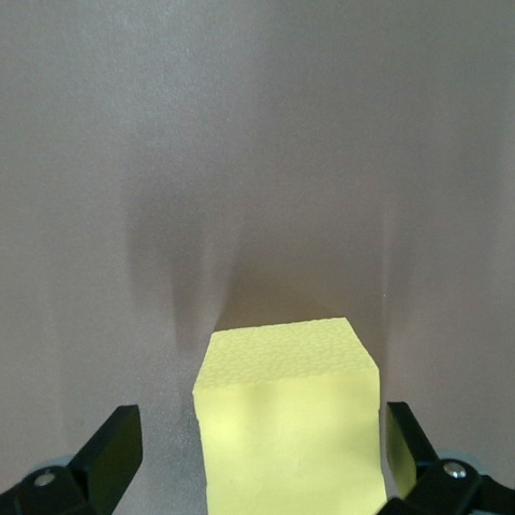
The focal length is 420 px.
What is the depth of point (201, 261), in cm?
18.1
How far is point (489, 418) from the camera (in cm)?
20.2
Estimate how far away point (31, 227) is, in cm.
17.4
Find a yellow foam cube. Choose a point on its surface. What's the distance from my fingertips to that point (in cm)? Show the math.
Where the fingertips would meet: pixel (263, 410), depth ≈ 16.4 cm
Yellow foam cube: pixel (287, 392), depth ≈ 12.9 cm
Ahead = object depth − fingertip depth = 12.9 − 16.4 = -3.5 cm
Right of the fingertips ≈ 1.0 cm
Down from the fingertips ≈ -1.9 cm
Total distance = √(ahead² + right² + down²) = √((-3.5)² + 1.0² + (-1.9)²) = 4.1 cm
